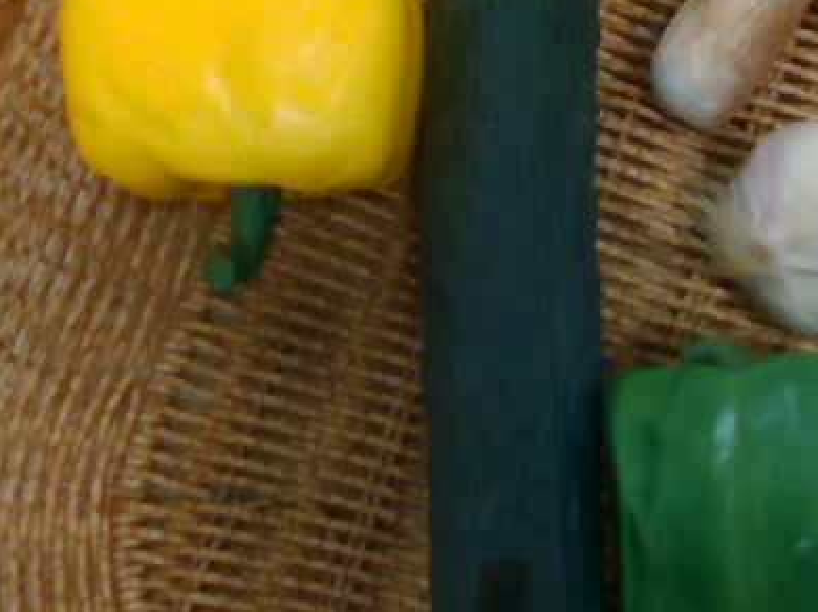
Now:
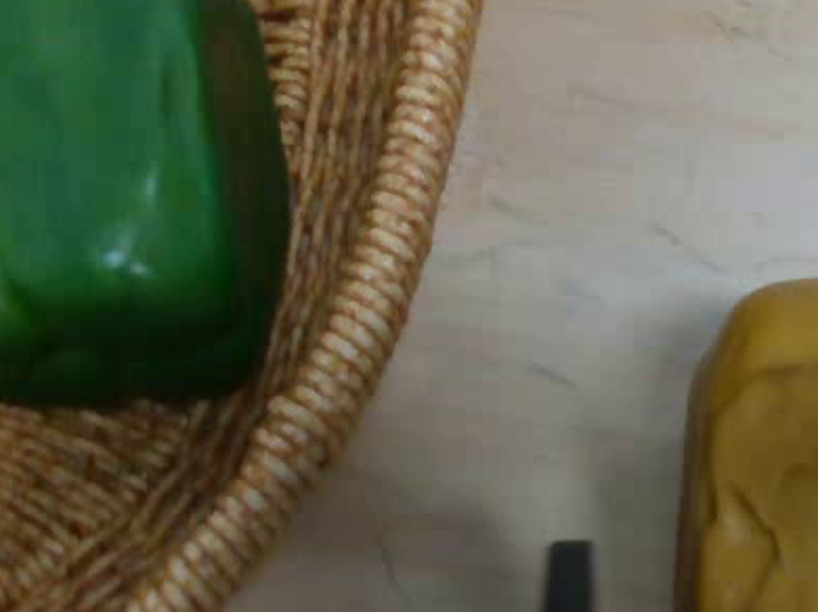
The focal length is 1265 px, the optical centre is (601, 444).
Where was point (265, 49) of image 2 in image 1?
out of view
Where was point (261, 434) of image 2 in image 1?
out of view
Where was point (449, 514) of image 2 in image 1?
out of view
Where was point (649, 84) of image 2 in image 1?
out of view
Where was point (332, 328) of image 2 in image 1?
out of view
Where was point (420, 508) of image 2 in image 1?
out of view
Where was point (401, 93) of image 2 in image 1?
out of view
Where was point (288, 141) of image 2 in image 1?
out of view
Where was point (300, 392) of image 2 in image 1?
out of view
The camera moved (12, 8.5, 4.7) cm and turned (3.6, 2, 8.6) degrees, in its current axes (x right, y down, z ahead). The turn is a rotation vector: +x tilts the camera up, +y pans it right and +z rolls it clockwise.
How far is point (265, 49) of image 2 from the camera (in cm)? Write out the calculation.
Same point in image 1: out of view, so can't triangulate
Depth by eye ≈ 25.2 cm
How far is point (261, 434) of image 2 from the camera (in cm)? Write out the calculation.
Same point in image 1: out of view, so can't triangulate
Depth by eye ≈ 17.2 cm
